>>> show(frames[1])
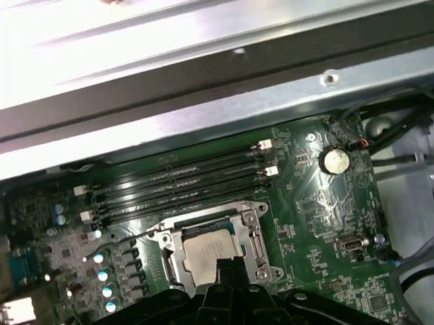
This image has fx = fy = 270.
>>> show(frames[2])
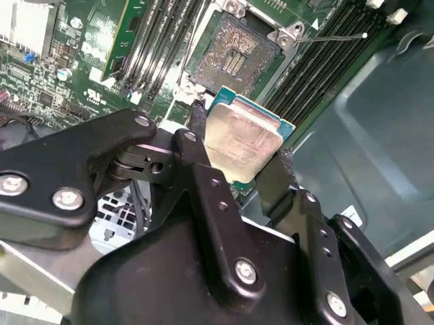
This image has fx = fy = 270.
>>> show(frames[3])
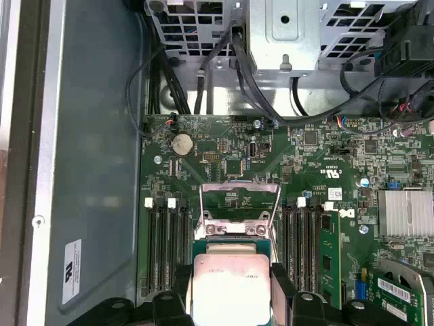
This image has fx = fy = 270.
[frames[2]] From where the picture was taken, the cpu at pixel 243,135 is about 142 millimetres away.
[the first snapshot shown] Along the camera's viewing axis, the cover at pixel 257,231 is 214 millimetres out.
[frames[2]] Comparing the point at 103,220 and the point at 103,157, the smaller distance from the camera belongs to the point at 103,157.
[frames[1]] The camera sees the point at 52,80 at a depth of 246 millimetres.
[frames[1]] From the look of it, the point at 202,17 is 241 millimetres from the camera.
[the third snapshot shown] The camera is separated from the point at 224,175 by 257 millimetres.
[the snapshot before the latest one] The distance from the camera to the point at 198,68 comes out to 257 millimetres.
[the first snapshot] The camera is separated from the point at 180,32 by 242 millimetres.
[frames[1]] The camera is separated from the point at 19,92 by 248 millimetres.
